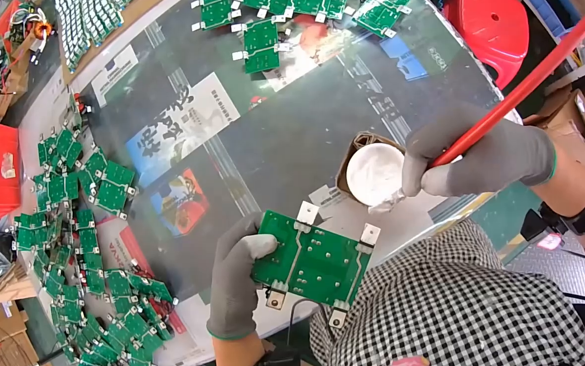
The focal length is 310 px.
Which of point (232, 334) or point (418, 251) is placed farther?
point (418, 251)

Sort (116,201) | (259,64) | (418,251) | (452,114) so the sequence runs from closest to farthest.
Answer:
1. (452,114)
2. (418,251)
3. (259,64)
4. (116,201)

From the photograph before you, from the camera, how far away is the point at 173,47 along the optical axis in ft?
2.06

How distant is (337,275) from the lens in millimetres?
297

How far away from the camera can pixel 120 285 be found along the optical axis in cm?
62.5

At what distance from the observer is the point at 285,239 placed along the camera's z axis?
0.978ft

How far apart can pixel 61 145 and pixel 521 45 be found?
1472mm

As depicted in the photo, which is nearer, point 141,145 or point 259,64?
point 259,64

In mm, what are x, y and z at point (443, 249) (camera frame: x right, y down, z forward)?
(224, 97, 409)

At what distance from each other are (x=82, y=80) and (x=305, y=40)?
619 mm

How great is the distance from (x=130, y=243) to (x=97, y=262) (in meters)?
0.13

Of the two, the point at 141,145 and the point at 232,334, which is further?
the point at 141,145

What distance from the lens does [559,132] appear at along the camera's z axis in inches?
31.55

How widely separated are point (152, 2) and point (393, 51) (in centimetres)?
60.3

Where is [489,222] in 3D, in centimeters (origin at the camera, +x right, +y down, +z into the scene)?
(93.7, 18.6, 123.0)

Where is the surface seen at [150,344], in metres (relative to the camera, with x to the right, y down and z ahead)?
(-0.342, 0.388, 0.608)

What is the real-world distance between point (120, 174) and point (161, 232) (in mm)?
166

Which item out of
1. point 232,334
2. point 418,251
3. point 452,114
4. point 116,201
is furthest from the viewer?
point 116,201

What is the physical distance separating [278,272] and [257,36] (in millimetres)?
470

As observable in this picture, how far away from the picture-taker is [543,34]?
1023 mm

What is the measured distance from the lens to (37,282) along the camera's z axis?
0.72 m

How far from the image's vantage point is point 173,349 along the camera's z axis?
2.055ft

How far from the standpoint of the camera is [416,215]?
525mm
